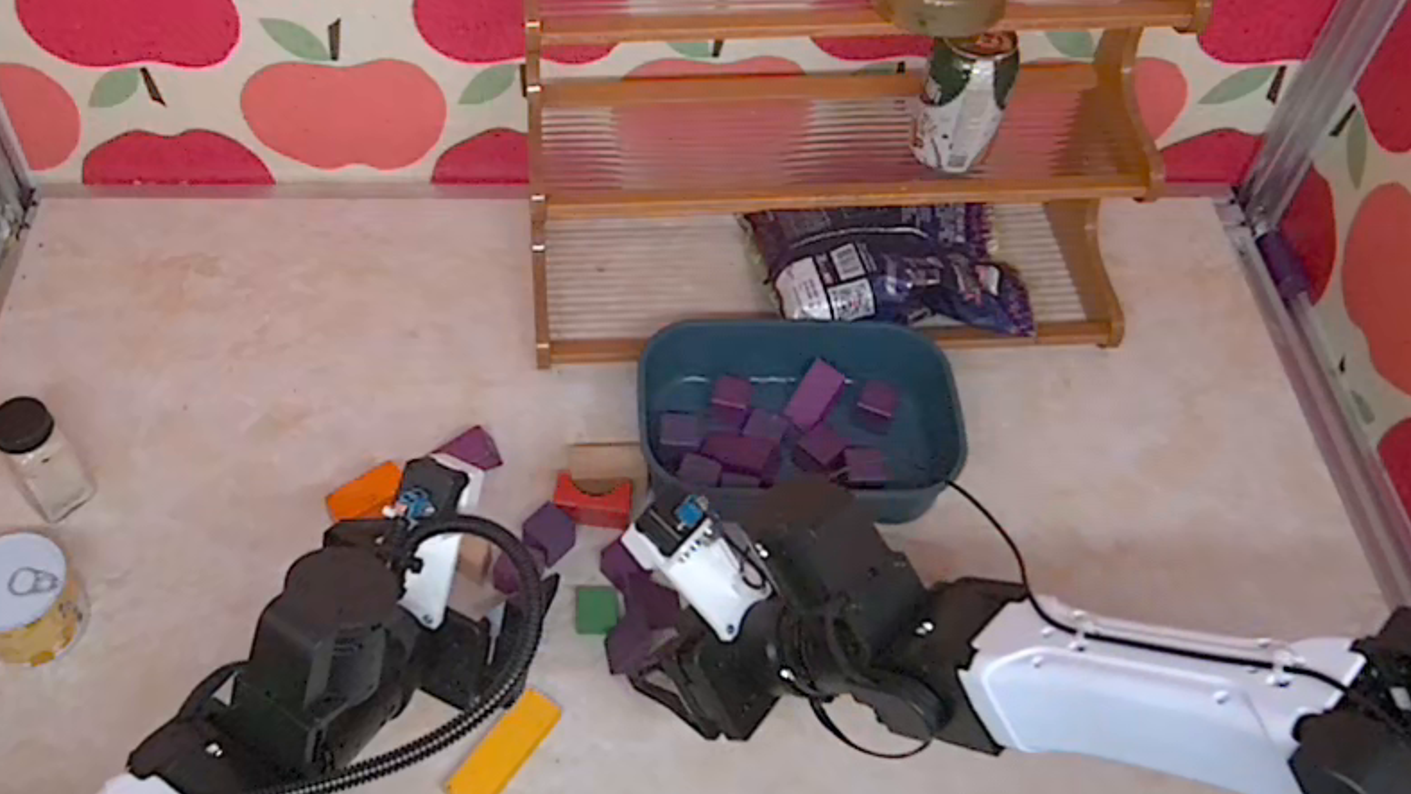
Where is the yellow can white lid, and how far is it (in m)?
(17, 592), 0.910 m
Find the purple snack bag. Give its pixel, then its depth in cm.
(820, 264), 108.5 cm
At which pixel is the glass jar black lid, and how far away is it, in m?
(25, 429), 0.946 m
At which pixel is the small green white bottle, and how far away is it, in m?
(967, 86), 0.963 m
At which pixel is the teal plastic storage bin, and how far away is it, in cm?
(845, 420), 106.4 cm
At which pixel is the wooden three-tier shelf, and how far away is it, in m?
(725, 133), 1.211 m
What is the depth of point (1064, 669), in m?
0.59
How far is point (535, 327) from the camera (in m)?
1.10
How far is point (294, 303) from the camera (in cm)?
115.5
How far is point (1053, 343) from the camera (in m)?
1.10
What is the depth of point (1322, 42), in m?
1.13
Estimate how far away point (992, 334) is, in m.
1.08
